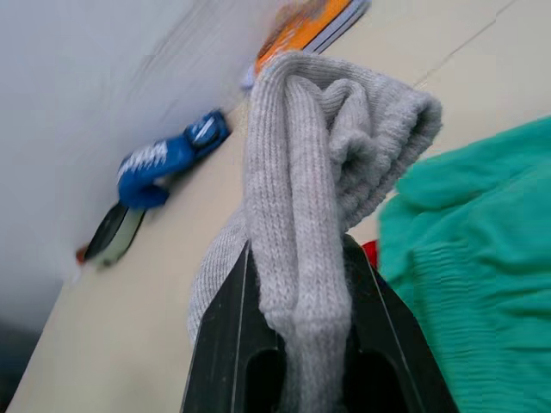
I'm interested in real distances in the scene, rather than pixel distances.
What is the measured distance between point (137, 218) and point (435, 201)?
0.725 metres

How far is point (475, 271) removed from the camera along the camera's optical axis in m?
0.159

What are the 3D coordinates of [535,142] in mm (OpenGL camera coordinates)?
(149, 36, -191)

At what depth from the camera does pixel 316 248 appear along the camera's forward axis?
6.2 cm

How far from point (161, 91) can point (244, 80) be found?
19.9 cm

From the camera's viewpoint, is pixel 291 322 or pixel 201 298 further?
pixel 201 298

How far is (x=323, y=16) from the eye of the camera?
0.599m

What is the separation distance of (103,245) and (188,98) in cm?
39.5

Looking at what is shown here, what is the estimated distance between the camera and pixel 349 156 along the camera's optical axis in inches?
3.18

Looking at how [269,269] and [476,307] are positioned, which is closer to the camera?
[269,269]

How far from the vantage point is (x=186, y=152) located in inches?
27.85

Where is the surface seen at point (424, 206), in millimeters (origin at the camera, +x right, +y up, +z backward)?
(96, -2, -219)

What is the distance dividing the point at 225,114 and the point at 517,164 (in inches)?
26.56

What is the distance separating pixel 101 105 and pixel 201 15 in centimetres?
29.6

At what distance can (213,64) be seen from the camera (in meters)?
0.723

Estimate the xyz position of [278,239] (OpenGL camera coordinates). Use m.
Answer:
(0.001, -0.007, -0.064)

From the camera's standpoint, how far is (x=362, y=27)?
20.34 inches

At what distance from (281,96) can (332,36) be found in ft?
1.856

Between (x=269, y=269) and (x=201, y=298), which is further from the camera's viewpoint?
(x=201, y=298)

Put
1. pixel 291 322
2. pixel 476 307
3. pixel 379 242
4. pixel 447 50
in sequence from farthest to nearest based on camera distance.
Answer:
1. pixel 447 50
2. pixel 379 242
3. pixel 476 307
4. pixel 291 322

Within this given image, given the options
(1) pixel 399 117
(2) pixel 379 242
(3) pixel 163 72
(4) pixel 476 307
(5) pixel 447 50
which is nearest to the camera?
(1) pixel 399 117

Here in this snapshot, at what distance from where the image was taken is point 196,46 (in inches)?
27.46

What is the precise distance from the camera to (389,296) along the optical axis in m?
0.065
